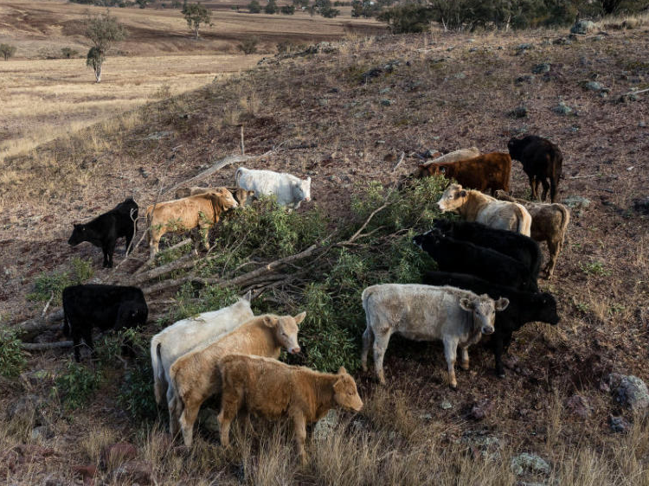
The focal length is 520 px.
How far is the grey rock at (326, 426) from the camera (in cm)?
592.2
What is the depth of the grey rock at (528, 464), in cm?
521.5
